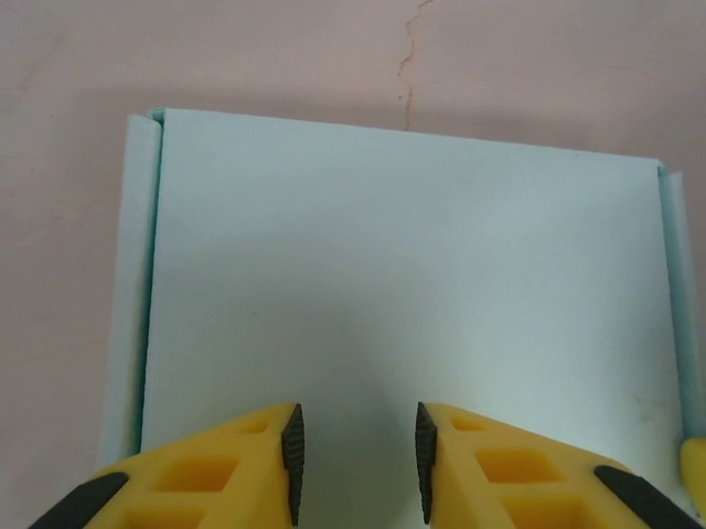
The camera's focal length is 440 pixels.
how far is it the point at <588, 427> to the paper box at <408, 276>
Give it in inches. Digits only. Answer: 2.4
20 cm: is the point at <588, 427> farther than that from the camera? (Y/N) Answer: N
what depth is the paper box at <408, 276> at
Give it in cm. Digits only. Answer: 10.8
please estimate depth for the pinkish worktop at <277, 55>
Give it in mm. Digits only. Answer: 153
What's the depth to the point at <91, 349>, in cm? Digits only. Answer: 12.5
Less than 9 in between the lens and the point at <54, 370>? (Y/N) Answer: Y
